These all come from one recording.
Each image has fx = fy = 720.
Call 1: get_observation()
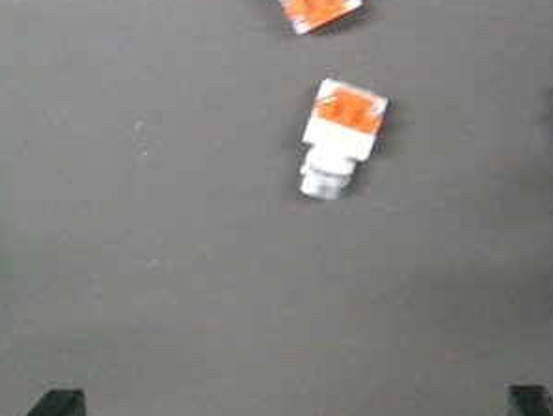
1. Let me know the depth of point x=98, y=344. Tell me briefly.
The z-distance from the camera to point x=98, y=344 is 0.484 meters.
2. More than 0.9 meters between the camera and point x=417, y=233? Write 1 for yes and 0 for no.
0
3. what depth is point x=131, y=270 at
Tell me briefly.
Point x=131, y=270 is at a depth of 0.466 meters.
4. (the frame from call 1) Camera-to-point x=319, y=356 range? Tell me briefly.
The scene depth at point x=319, y=356 is 0.469 meters.
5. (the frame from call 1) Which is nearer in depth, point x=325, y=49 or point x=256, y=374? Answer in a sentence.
Looking at point x=325, y=49 and point x=256, y=374, what sits nearer the lens is point x=325, y=49.
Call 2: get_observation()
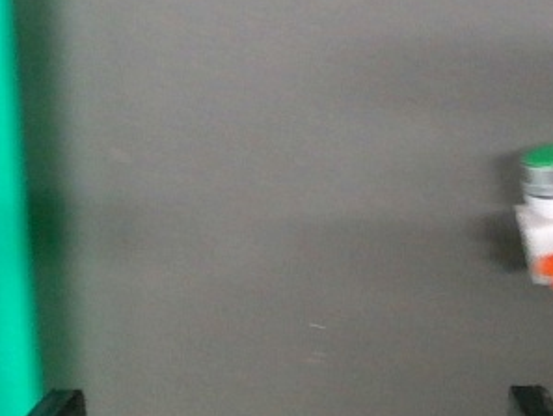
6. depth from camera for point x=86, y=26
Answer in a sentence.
Relative to the camera, point x=86, y=26 sits at a depth of 0.333 meters.
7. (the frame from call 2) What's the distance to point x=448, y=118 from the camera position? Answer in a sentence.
The distance from the camera to point x=448, y=118 comes out to 0.328 meters.
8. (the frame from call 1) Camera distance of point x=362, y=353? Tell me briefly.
The depth of point x=362, y=353 is 0.465 meters.
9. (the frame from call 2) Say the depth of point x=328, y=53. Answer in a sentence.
As far as I can tell, point x=328, y=53 is 0.323 meters from the camera.
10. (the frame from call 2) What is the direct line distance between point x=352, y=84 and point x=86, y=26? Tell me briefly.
The distance of point x=352, y=84 from point x=86, y=26 is about 0.124 meters.
